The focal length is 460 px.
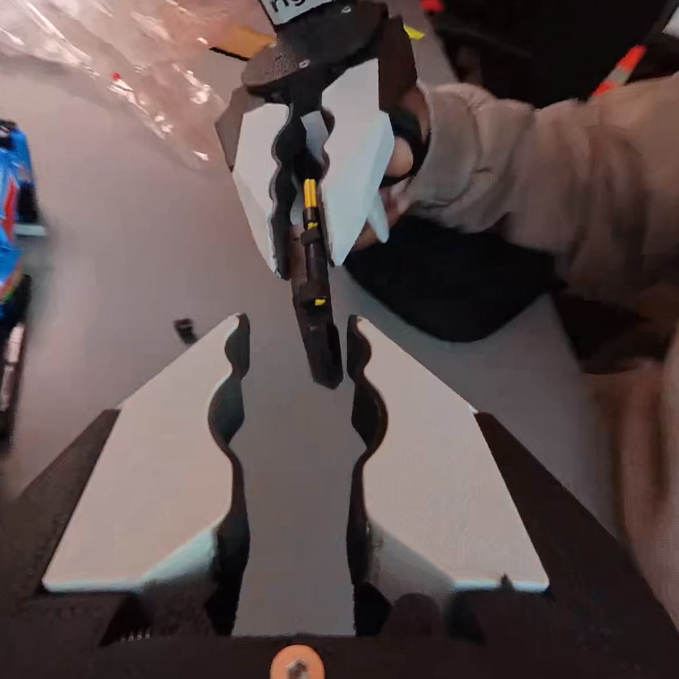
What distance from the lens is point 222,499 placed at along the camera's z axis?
7.2 cm

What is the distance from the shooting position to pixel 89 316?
0.765ft

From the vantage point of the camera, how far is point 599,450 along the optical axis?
283mm

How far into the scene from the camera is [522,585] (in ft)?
0.210

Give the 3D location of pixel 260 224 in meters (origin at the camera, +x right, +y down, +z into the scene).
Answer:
(-0.032, -0.042, 0.173)

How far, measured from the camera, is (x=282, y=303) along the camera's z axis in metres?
0.288

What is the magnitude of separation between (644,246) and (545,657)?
1.322 feet

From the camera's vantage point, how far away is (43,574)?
5.8cm

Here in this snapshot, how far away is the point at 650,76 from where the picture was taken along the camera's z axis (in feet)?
2.240

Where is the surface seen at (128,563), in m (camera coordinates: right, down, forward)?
(-0.031, 0.032, 0.061)

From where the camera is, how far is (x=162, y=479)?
7.5cm

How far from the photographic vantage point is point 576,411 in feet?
0.990

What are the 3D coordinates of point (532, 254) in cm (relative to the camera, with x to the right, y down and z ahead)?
(15.1, -6.6, 38.9)
